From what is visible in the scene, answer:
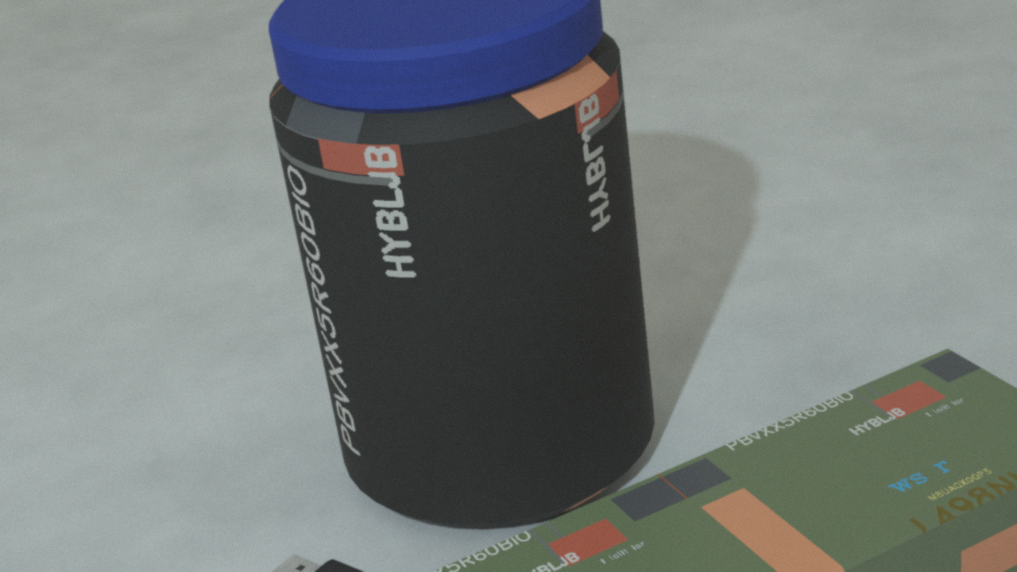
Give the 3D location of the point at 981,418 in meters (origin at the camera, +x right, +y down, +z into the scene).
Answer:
(0.105, 0.029, 0.350)

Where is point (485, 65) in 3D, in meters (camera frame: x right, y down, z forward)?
(-0.005, -0.047, 0.337)

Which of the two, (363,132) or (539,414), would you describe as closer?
(363,132)

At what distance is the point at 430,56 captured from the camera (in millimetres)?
334

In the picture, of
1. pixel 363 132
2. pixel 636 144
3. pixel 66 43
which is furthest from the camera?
pixel 66 43

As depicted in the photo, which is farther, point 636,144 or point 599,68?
point 636,144

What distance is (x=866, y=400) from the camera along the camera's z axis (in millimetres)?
362

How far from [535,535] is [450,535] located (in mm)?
67

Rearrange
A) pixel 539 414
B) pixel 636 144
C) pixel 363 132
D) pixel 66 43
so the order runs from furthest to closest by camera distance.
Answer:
1. pixel 66 43
2. pixel 636 144
3. pixel 539 414
4. pixel 363 132

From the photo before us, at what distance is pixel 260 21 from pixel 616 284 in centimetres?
45.3

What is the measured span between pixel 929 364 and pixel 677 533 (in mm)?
85

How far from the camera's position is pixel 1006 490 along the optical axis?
1.074 feet

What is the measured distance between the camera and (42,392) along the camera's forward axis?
485 mm

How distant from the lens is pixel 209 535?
1.341 feet

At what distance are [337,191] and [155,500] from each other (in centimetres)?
12.1

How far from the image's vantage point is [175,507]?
42.2 cm

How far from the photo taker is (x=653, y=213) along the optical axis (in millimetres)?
542

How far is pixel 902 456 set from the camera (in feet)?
1.12

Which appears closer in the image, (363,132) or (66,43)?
(363,132)

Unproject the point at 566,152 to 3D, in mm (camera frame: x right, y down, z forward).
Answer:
(13, -30, 352)

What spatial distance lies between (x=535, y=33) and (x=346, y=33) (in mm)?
43

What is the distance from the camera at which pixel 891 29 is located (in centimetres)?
66.7

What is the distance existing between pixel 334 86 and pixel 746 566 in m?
0.14
